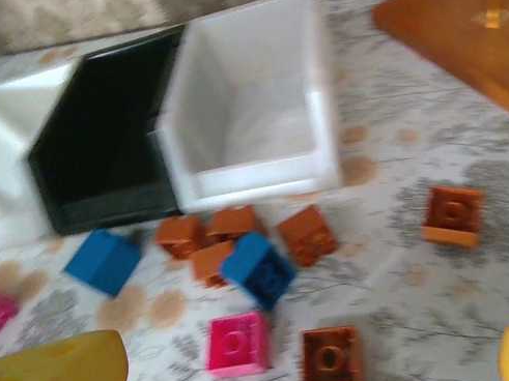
### From the camera's view, does the brown brick @ 331,359 sit to the right or to the left of the pink brick @ 236,343? Format: JSON
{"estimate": "right"}

### Is advancing the gripper 56 millimetres enough to take its fingertips past the pink brick @ 236,343? Format: JSON
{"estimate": false}

